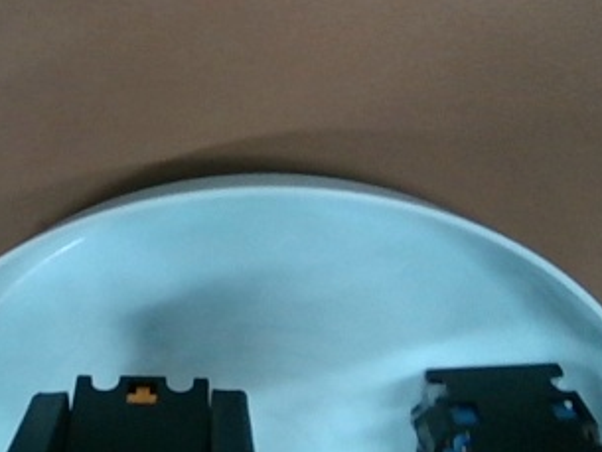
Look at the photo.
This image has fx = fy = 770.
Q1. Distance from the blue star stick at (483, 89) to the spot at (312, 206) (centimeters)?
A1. can't see any blue star stick

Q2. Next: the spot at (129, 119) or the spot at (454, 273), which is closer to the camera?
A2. spot at (129, 119)

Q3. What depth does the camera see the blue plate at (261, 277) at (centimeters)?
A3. 17.3

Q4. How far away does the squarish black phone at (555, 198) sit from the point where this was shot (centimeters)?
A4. not in the image

